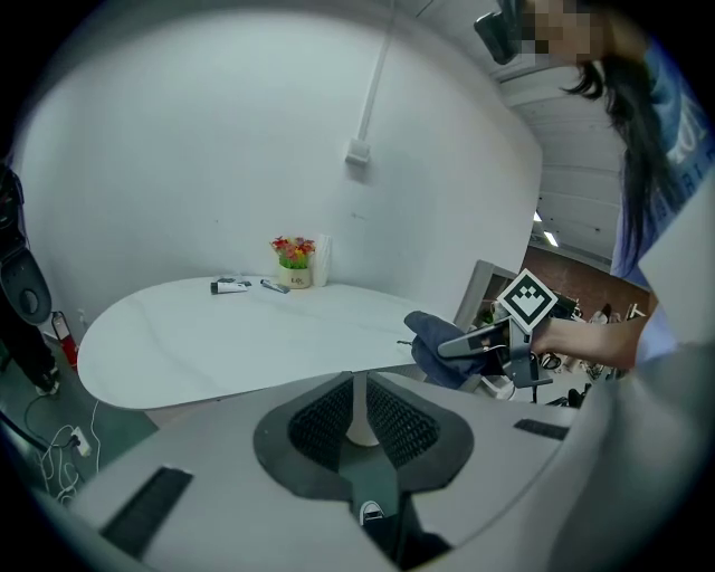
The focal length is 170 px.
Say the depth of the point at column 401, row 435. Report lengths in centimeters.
The camera is 6.8 centimeters from the point at column 401, row 435.
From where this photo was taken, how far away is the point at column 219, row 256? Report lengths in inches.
22.8 inches from the camera.
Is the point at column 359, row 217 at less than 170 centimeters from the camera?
yes
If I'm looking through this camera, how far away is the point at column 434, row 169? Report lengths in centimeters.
Somewhere near 72.8 centimeters.
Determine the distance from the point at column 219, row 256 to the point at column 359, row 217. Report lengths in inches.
roughly 24.6 inches
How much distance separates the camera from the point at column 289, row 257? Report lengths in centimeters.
About 54.9 centimeters from the camera.
